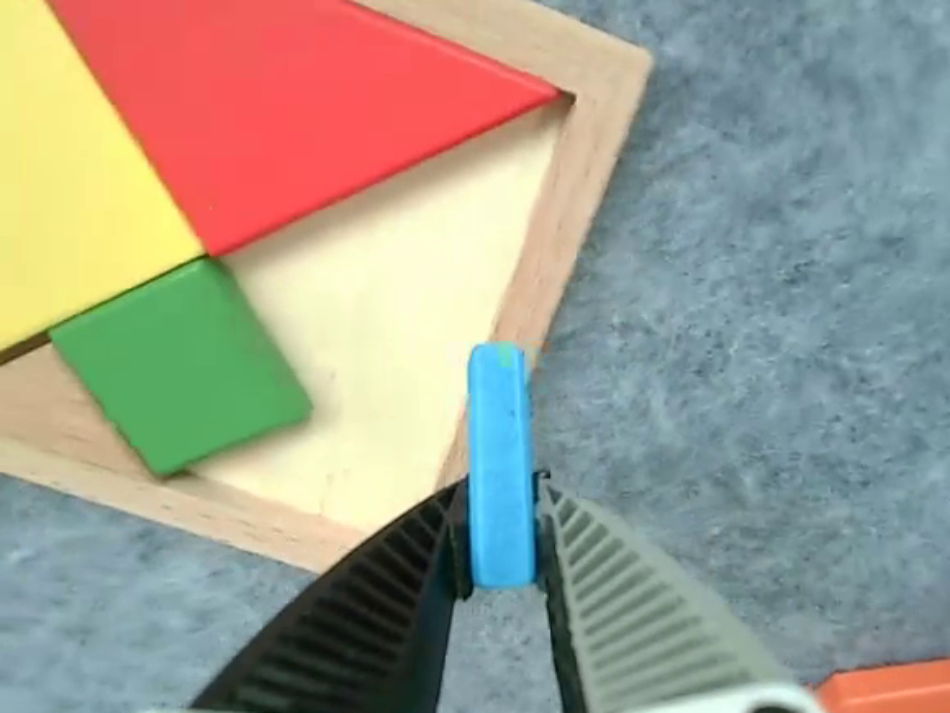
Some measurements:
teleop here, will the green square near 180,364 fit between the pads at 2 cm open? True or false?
False.
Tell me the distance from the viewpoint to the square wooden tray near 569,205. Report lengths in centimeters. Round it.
13 cm.
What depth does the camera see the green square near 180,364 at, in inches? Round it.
6 in.
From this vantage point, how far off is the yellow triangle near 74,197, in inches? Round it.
5 in.
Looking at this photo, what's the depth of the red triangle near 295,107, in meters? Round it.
0.12 m.
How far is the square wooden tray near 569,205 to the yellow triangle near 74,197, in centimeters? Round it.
9 cm.
